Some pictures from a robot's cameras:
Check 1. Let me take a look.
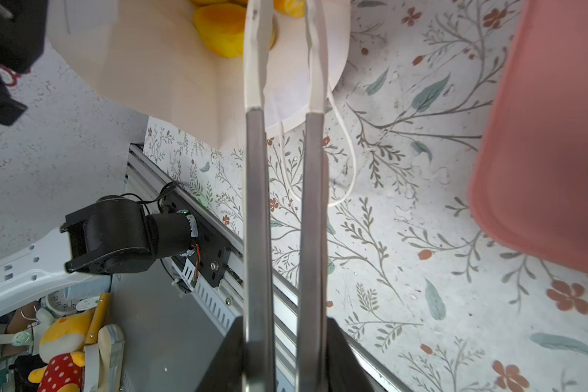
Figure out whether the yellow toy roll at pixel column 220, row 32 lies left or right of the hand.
Left.

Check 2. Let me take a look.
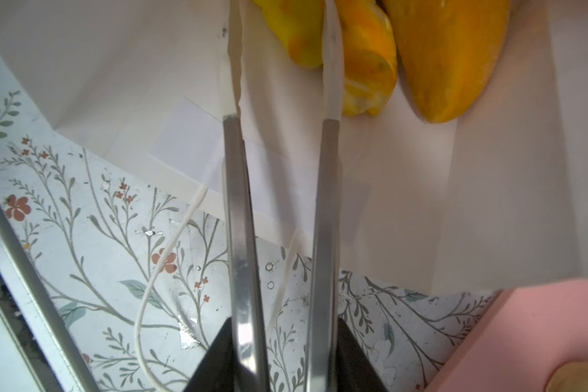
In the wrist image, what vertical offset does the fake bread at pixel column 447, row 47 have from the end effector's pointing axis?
Up 0.094 meters.

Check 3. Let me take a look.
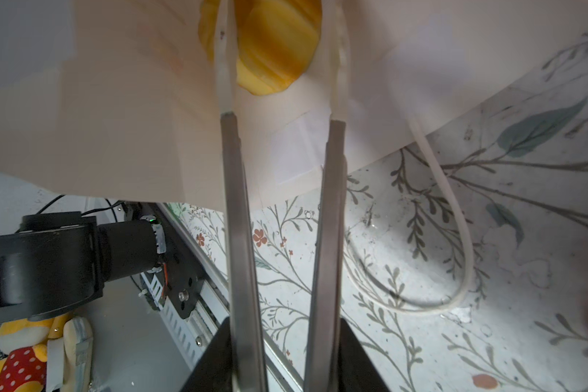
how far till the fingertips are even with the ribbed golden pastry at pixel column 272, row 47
0.104 meters.

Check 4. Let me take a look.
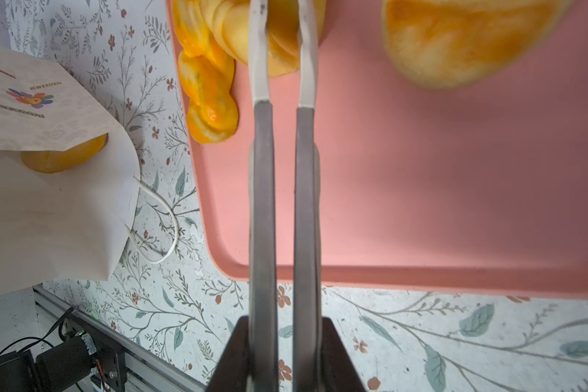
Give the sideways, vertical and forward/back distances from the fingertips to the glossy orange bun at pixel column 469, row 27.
Right 0.075 meters; up 0.099 meters; forward 0.053 meters.

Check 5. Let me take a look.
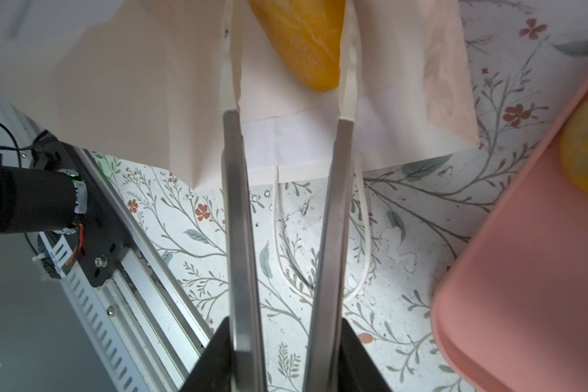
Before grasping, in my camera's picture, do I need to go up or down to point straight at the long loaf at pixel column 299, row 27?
Up.

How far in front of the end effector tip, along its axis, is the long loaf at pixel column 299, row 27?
0.108 meters.

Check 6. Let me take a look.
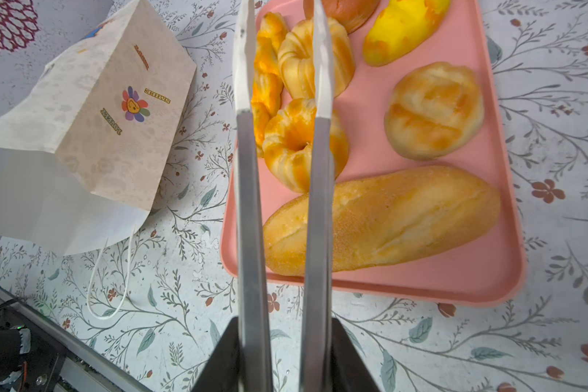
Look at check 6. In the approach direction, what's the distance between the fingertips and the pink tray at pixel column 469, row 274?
0.081 meters.

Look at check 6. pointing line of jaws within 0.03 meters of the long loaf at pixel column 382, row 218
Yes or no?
No.

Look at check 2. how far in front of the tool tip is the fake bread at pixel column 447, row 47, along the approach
0.101 meters.

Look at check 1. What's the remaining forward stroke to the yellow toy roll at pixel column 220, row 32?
0.251 meters.

